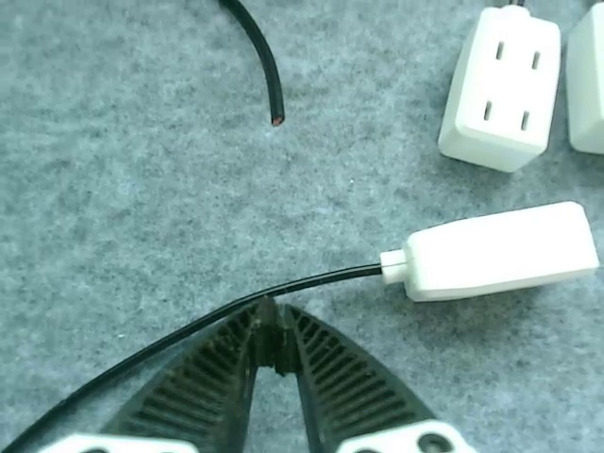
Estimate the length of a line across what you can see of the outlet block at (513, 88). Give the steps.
Physical span ≈ 3.2 cm
Edges: (453, 75), (555, 98)
Span in pixels = √((555 − 453)² + (98 − 75)²) = 105 px
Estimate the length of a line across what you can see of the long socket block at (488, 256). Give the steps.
Physical span ≈ 2.2 cm
Edges: (482, 216), (495, 292)
Span in pixels = √((495 − 482)² + (292 − 216)²) = 77 px
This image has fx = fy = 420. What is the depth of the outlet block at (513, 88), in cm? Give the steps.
Distance = focal length × physical span / span in pixels = 420 × 3.2 / 105 = 12.8 cm
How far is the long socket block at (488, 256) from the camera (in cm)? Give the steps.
Distance = focal length × physical span / span in pixels = 420 × 2.2 / 77 = 12.0 cm
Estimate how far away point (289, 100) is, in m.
0.16
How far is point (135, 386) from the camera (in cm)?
13.8
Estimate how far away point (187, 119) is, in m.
0.15
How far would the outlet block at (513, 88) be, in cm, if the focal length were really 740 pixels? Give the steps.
Distance = focal length × physical span / span in pixels = 740 × 3.2 / 105 = 22.6 cm
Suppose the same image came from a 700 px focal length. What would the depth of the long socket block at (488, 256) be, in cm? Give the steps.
Distance = focal length × physical span / span in pixels = 700 × 2.2 / 77 = 20.0 cm
